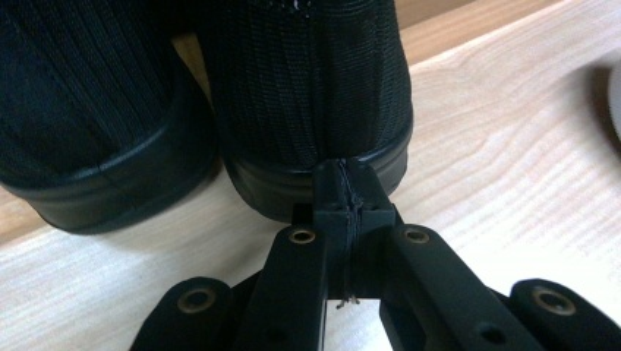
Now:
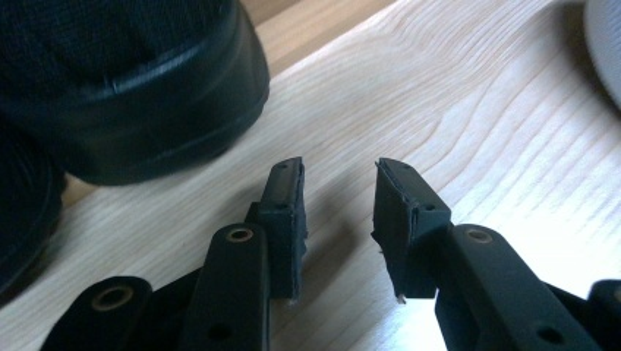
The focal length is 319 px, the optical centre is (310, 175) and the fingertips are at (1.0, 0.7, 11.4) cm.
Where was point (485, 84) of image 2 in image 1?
[525, 118]
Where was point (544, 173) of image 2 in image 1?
[560, 191]
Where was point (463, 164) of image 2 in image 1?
[501, 174]
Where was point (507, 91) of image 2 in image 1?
[541, 126]
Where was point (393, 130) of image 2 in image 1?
[451, 140]
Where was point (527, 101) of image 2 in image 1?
[556, 136]
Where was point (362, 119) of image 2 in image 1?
[429, 128]
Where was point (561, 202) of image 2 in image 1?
[569, 214]
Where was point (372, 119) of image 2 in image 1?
[436, 129]
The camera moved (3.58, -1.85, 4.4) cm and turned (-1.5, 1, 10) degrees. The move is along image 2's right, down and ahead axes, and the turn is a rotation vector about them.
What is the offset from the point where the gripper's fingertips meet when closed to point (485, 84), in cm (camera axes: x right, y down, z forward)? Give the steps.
Same point in image 1: (525, 118)
Lens distortion: small
Corrected for the turn = (525, 118) rotated by (1.5, -1, -10) degrees = (505, 74)
Shift in x = 505 - 485 = 20 px
Pixels from centre = 505 - 310 = 195 px
Depth = (focal length * move right - pixels from centre * move ahead) / shift = (319 * 3.58 - 195 * 4.4) / 20 = (1142.02 - 858) / 20 = 284.02 / 20 = 14.2 cm
Right of the camera = (x - centre x) * depth / focal length = (485 - 310) * 14.2 / 319 = 7.8 cm
Down from the camera = (y - centre y) * depth / focal length = (84 - 175) * 14.2 / 319 = -4.1 cm
From the fingertips = (right, down, depth) - fingertips = (7.8, -4.1, 14.2) - (1.0, 0.7, 11.4) = (6.8, -4.8, 2.8) cm
Between the fingers? no
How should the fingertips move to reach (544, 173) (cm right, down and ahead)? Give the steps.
Same point in image 1: (560, 191)
Lens distortion: small
Corrected for the turn = (560, 191) rotated by (1.5, -1, -10) degrees = (550, 140)
Shift in y = 140 - 173 = -33 px
Pixels from centre = 140 - 175 = -35 px
Depth = (focal length * move down - pixels from centre * move ahead) / shift = (319 * (-1.85) - (-35) * 4.4) / (-33) = (-590.15 - (-154)) / (-33) = -436.15 / (-33) = 13.2 cm
Right of the camera = (x - centre x) * depth / focal length = (544 - 310) * 13.2 / 319 = 9.7 cm
Down from the camera = (y - centre y) * depth / focal length = (173 - 175) * 13.2 / 319 = -0.1 cm
From the fingertips = (right, down, depth) - fingertips = (9.7, -0.1, 13.2) - (1.0, 0.7, 11.4) = (8.7, -0.8, 1.8) cm
Between the fingers? no
